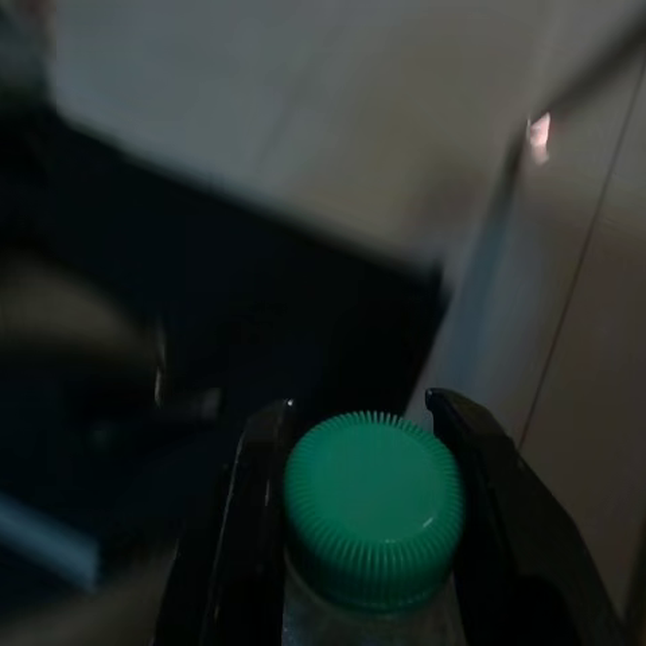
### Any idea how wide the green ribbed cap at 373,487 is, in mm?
26

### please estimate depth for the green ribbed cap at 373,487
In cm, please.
7.9

